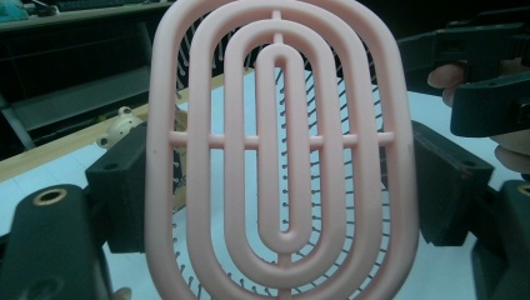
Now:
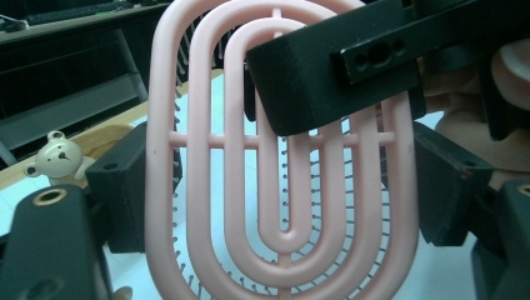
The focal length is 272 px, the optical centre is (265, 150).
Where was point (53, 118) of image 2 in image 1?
[71, 103]
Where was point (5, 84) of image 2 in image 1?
[30, 66]
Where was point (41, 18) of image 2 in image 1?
[71, 5]
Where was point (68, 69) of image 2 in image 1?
[90, 57]
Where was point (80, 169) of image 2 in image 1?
hidden
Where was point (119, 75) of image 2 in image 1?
[138, 67]
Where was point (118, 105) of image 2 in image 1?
[134, 96]
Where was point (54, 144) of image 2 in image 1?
[124, 119]
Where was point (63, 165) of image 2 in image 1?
hidden
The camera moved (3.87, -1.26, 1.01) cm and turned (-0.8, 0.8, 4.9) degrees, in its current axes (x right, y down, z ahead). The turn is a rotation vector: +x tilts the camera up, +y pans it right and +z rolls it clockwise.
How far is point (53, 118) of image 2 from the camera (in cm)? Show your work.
Match in image 1: (71, 103)
Lens distortion: small
Without the rotation = (71, 103) rotated by (0.8, -0.8, -4.9) degrees = (61, 116)
Disparity in x = 61 - 53 = 8 px, too small to triangulate
Depth ~ 146.6 cm
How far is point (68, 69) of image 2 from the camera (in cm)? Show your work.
Match in image 1: (90, 57)
Lens distortion: small
Without the rotation = (90, 57) rotated by (0.8, -0.8, -4.9) degrees = (76, 68)
Disparity in x = 76 - 68 = 8 px, too small to triangulate
Depth ~ 147.1 cm
